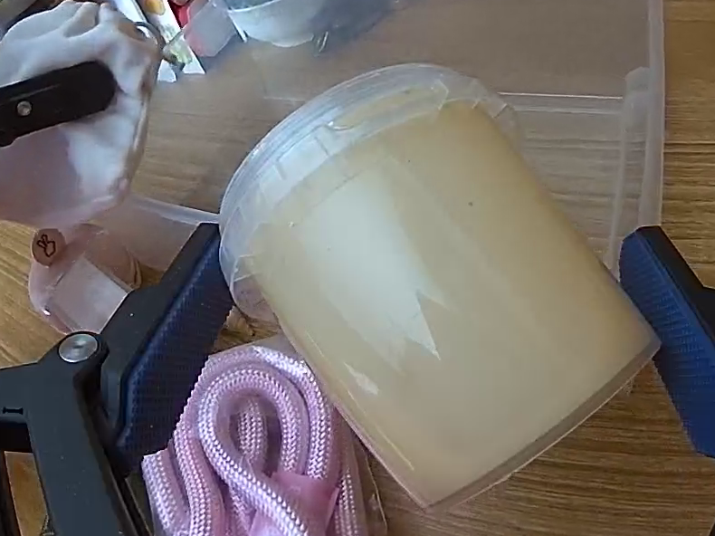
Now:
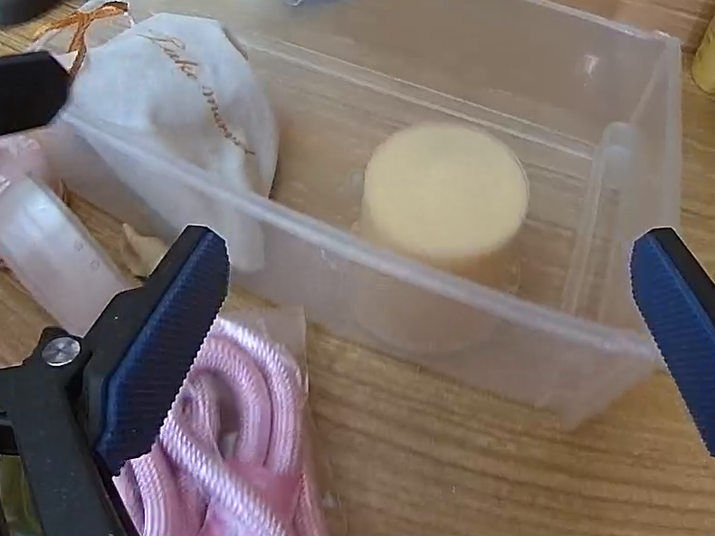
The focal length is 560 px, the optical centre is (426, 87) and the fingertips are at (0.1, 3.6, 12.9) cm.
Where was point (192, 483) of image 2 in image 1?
[238, 495]
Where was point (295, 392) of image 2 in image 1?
[327, 403]
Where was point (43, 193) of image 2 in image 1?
[99, 268]
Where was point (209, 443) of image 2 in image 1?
[251, 457]
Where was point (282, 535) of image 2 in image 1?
out of view
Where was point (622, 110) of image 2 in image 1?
[638, 59]
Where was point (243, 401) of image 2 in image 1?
[282, 416]
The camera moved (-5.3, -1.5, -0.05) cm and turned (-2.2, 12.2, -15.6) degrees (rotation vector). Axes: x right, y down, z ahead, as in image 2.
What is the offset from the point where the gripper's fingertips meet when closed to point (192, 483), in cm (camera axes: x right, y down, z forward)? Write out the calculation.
Same point in image 1: (238, 495)
Lens distortion: too large to triangulate
Estimated depth ≈ 12.3 cm
Right of the camera ≈ -6.9 cm
Down from the camera ≈ 11.6 cm
Offset = (right, down, depth) - fingertips = (-6.9, 11.6, 12.3) - (0.1, 3.6, 12.9) = (-7.0, 8.0, -0.6) cm
Is that point where the fingertips would close? no
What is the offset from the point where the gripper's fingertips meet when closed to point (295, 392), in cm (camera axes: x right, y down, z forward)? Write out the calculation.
Same point in image 1: (327, 403)
Lens distortion: large, but it mostly cancels out here
Without the rotation = (327, 403) rotated by (2.2, -12.2, 15.6) degrees = (116, 342)
Shift in x = 116 - 295 = -179 px
Pixels from centre = 116 - 426 = -310 px
Depth = (focal length · move right - pixels from centre · move ahead) / shift = (560 · (-5.3) - (-310) · (-0.05)) / (-179) = (-2968 - 15.5) / (-179) = -2983.5 / (-179) = 16.7 cm
Right of the camera ≈ -4.5 cm
Down from the camera ≈ 10.4 cm
Offset = (right, down, depth) - fingertips = (-4.5, 10.4, 16.7) - (0.1, 3.6, 12.9) = (-4.6, 6.8, 3.8) cm
Is that point where the fingertips would close? no
